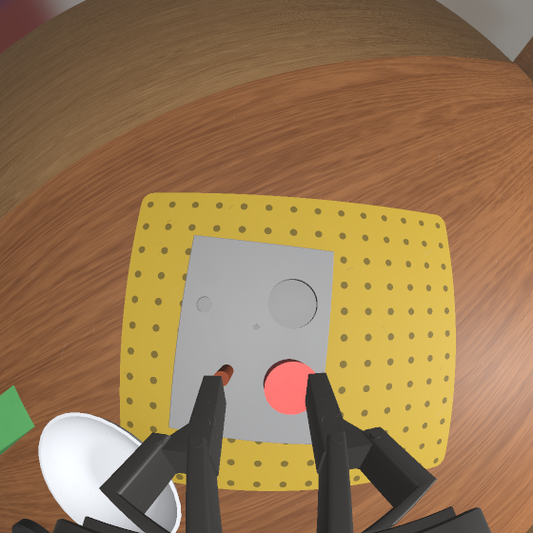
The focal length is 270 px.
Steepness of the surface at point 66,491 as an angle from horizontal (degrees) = 57
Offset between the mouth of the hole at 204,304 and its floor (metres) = 0.004
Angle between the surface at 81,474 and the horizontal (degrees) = 33
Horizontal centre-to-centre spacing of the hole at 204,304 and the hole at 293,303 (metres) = 0.065
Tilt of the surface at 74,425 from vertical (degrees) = 39
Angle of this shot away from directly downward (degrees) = 14
